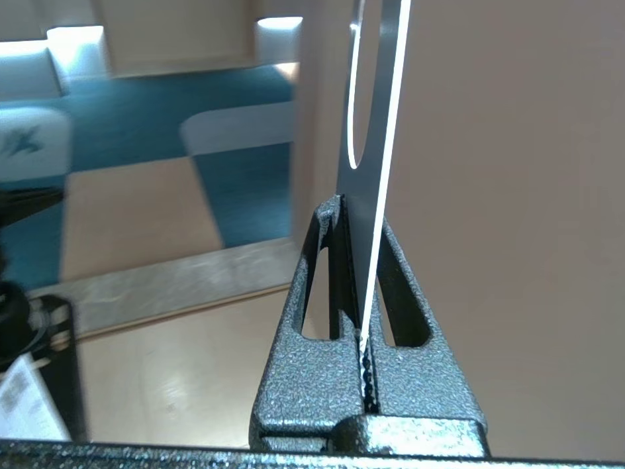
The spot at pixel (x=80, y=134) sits 2.10 meters from the camera.
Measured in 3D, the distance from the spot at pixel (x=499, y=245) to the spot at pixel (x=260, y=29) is 2.84 meters.
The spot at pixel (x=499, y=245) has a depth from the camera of 0.42 meters.
